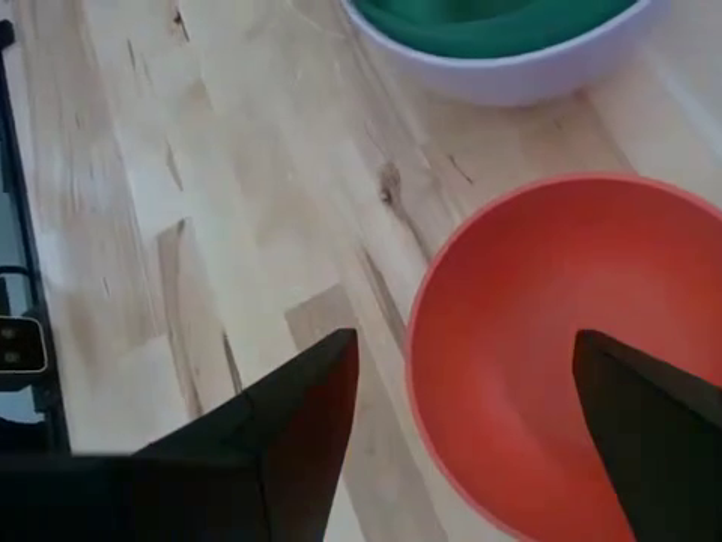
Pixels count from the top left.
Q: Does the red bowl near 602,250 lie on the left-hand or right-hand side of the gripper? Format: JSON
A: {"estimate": "right"}
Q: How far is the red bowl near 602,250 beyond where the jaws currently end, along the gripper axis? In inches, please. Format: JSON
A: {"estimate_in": 5.3}
